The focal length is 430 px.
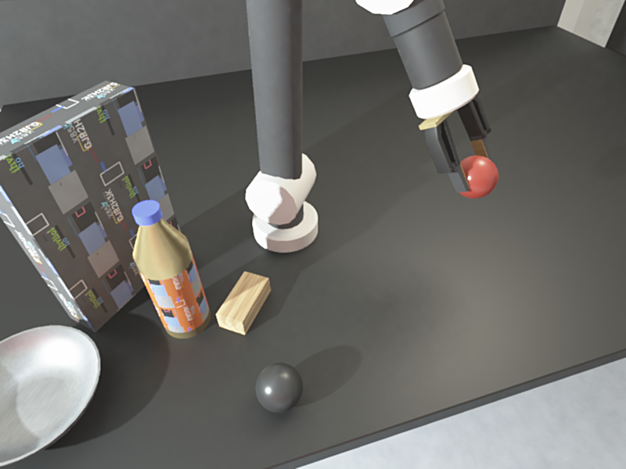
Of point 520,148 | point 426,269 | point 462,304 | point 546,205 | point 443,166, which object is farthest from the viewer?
point 520,148

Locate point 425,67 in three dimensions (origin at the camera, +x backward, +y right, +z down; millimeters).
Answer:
(-494, 129, -191)

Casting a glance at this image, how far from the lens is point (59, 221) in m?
0.514

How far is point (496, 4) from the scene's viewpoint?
1386mm

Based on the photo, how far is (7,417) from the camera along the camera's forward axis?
1.740 feet

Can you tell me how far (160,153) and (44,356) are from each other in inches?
20.34

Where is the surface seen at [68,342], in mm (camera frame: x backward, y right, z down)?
(-580, -328, 145)

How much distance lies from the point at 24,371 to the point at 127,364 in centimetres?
13.1

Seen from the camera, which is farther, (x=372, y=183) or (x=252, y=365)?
(x=372, y=183)

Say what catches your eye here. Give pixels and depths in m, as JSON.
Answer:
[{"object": "ball", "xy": [278, 387], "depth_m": 0.497}, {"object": "bowl", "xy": [43, 388], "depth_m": 0.558}, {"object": "bottle", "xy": [169, 273], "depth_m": 0.520}, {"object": "block", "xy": [243, 302], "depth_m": 0.618}]

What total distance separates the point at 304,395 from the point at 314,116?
72.0cm

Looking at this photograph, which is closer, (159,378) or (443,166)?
(443,166)

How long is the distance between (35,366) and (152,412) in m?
0.180

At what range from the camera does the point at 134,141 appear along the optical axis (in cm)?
57.5

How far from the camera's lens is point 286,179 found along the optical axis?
65.1 cm

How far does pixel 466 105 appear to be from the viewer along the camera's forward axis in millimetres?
551

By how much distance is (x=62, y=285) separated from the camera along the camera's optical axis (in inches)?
21.93

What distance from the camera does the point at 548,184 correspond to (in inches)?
33.42
